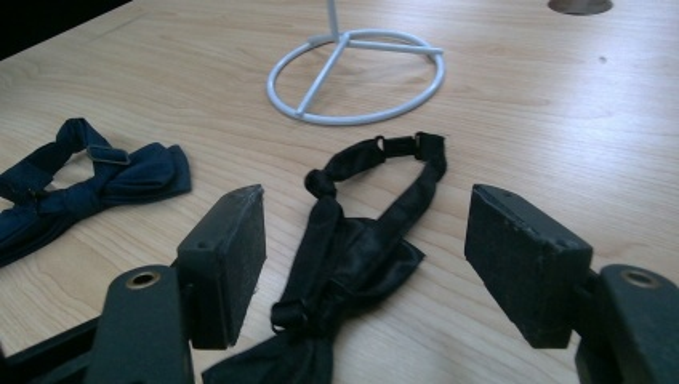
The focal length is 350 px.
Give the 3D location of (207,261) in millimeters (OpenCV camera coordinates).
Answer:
(-25, 14, 67)

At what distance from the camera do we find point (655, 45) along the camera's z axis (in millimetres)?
245

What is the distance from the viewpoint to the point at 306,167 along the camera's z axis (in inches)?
8.13

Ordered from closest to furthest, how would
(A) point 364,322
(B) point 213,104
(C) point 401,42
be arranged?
1. (A) point 364,322
2. (B) point 213,104
3. (C) point 401,42

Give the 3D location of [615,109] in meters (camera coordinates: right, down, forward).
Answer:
(0.165, -0.049, 0.206)

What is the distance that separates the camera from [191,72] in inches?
12.33

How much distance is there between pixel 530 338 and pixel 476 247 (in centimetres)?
2.7

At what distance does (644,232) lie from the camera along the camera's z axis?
15.1 cm

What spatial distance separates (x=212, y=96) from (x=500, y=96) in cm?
21.5

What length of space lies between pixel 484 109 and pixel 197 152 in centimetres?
18.9

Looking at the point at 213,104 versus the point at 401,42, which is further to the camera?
the point at 401,42

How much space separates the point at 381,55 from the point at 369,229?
190mm

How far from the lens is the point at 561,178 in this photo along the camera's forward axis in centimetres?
17.7

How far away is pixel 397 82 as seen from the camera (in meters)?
0.256

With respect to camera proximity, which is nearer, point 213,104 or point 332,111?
point 332,111

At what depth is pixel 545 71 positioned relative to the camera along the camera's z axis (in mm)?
242

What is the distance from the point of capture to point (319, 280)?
0.136 metres

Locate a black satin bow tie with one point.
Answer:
(353,240)
